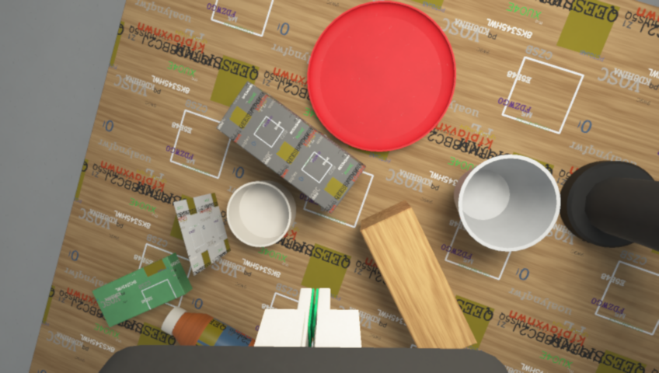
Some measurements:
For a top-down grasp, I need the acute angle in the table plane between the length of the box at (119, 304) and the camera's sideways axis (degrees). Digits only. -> 25
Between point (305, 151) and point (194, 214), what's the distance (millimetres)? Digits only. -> 136
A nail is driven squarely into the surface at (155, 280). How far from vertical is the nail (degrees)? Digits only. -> 0
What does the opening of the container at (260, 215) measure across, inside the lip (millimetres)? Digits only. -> 68
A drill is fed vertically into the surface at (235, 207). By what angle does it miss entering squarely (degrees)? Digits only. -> 88
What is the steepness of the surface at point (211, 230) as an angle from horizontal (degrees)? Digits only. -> 90
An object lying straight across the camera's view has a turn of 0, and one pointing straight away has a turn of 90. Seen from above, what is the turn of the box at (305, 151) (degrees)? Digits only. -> 36
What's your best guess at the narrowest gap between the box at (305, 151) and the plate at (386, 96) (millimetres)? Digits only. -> 6
